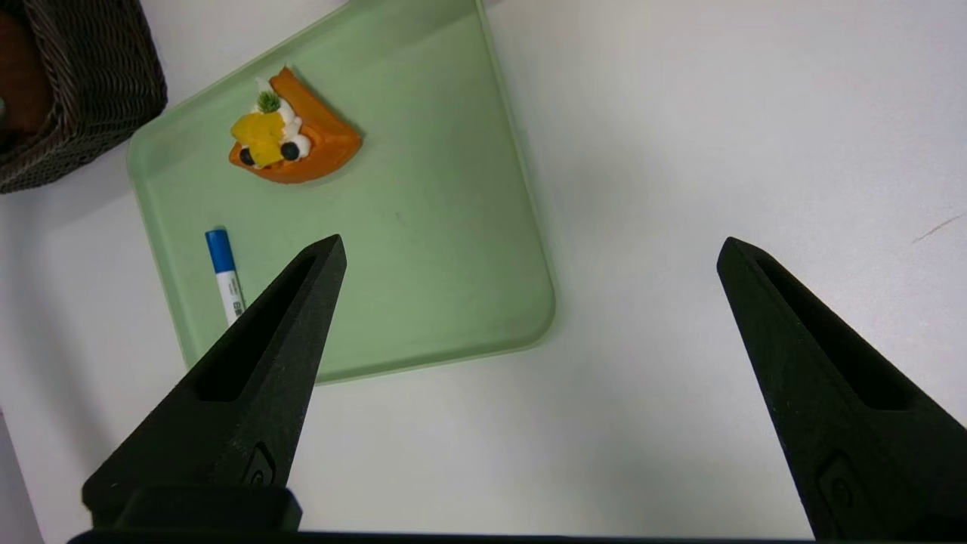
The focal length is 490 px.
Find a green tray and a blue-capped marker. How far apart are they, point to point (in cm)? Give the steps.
Green tray: pixel (424, 202), depth: about 35.8 cm
Blue-capped marker: pixel (216, 236), depth: about 43.0 cm
Offset across the image: about 19.4 cm
Depth offset = 43.0 - 35.8 = 7.2 cm
Distance = sqrt(offset across the image^2 + depth offset^2) = sqrt(19.4^2 + 7.2^2) = 20.7 cm
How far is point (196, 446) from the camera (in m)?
0.065
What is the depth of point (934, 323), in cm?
25.2
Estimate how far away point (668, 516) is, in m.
0.320
